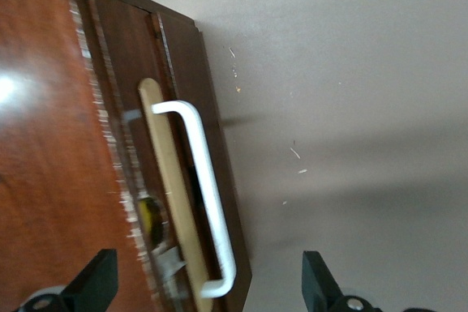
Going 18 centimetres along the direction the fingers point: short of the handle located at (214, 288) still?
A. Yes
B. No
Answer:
B
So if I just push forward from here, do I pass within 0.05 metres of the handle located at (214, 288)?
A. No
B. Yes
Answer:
A
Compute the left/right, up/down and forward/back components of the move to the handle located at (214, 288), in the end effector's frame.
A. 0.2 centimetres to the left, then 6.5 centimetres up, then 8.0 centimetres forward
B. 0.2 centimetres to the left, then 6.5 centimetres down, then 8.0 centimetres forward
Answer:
B
